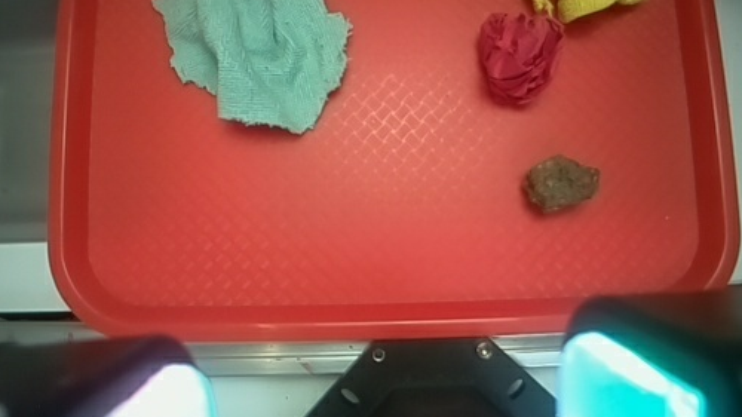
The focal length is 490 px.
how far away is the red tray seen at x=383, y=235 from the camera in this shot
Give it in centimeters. ~30.4 cm
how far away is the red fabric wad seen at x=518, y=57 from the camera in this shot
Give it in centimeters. ~28.3 cm
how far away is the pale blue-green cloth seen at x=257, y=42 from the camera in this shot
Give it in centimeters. ~29.9 cm
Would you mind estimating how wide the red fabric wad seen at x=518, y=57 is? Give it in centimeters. ~4.8 cm
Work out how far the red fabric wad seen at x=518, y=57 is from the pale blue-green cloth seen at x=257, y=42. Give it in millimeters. ~158 mm
